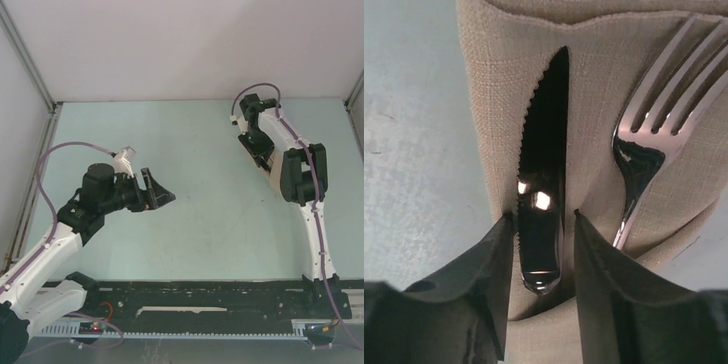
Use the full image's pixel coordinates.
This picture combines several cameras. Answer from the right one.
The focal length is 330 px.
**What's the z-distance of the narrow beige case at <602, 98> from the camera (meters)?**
~0.113 meters

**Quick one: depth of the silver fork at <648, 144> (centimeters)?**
~12.9 centimeters

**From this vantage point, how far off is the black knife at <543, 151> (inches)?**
~4.7 inches

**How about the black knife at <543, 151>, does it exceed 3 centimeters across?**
No

